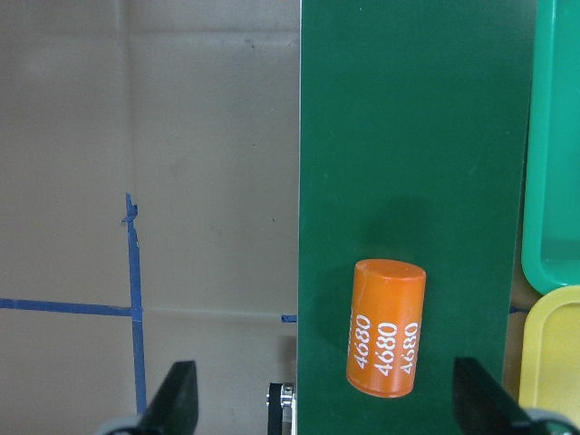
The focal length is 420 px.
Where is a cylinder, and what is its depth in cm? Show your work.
Position in the image: (390, 285)
Edges: (379, 396), (391, 260)
Apparent span = √((391 - 379)² + (396 - 260)²) = 137 px
Actual span ≈ 8.7 cm
Depth = focal length × actual span / apparent span = 420 × 8.7 / 137 = 26.7 cm
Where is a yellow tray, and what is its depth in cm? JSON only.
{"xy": [550, 355], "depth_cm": 36.4}
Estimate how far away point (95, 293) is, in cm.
39.5
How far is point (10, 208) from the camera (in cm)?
39.0
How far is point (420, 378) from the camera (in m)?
0.30
